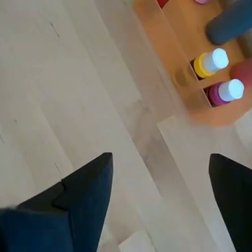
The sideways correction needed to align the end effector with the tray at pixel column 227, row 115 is 13.1 centimetres to the right.
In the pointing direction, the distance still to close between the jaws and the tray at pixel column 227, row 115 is 26.4 centimetres.
